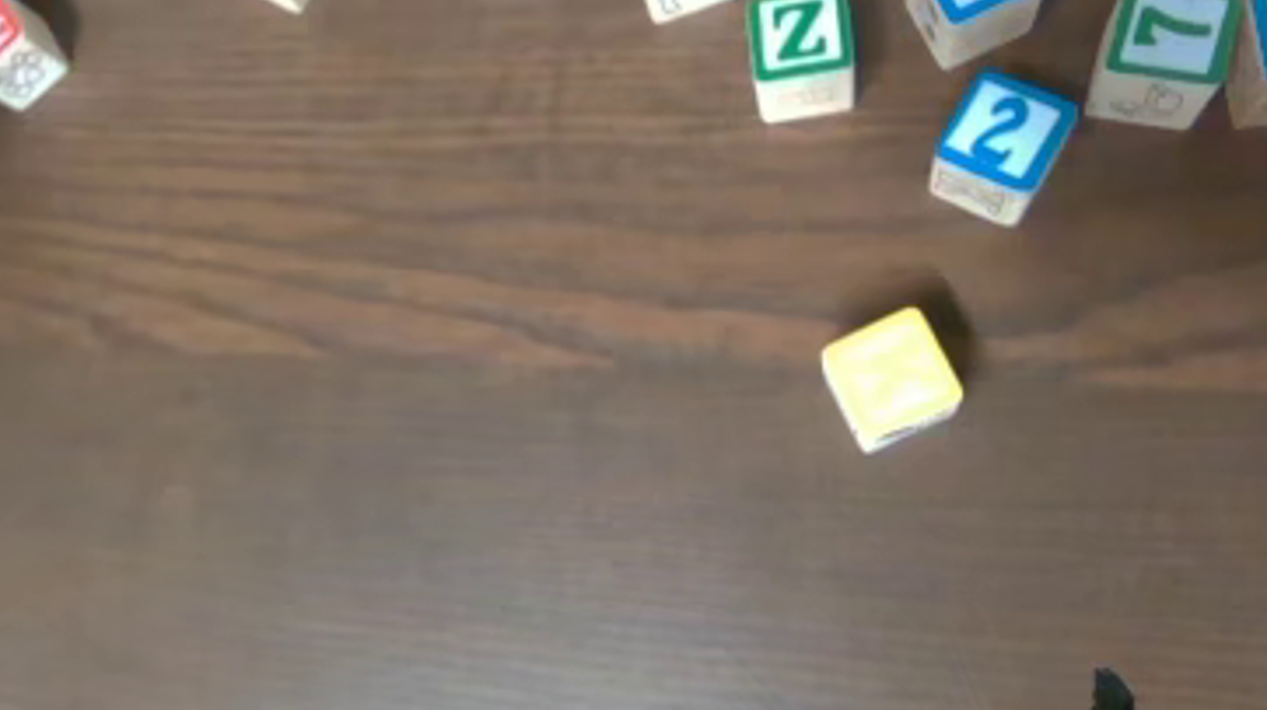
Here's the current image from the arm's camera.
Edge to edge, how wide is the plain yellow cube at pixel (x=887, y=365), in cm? 3.1 cm.
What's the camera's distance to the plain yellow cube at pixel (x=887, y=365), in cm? 32.6 cm.
